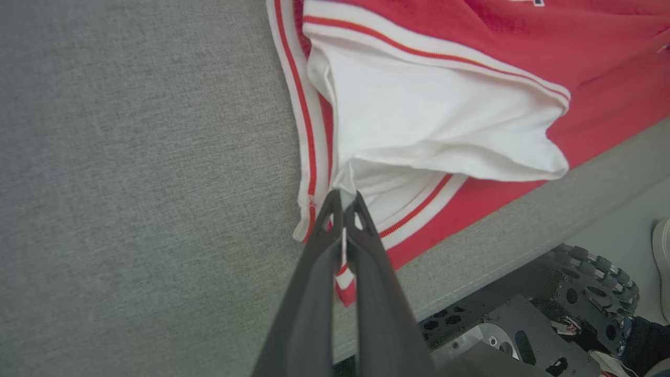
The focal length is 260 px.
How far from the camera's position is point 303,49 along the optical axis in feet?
0.469

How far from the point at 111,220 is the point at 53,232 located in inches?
1.02

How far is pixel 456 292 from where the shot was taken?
0.164 metres

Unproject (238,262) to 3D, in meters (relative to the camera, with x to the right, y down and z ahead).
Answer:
(-0.050, 0.043, 0.131)

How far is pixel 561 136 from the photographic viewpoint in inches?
7.17

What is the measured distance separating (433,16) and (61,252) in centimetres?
23.0

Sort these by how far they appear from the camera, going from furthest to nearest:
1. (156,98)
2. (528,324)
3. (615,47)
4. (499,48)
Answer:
1. (528,324)
2. (615,47)
3. (499,48)
4. (156,98)

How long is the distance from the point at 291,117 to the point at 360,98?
40mm

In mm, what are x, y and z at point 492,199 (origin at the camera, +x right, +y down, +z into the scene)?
(104, 13, 166)

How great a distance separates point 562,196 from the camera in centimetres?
18.5

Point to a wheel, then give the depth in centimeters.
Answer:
(597, 277), 40.0 centimeters

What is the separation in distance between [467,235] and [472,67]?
102mm

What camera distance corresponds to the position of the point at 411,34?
0.139 metres

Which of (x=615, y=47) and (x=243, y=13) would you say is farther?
(x=615, y=47)

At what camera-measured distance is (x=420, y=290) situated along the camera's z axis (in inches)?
6.20

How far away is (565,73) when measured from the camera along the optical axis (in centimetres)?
16.8

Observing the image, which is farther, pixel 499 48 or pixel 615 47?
pixel 615 47

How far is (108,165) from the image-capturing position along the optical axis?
12.0 cm
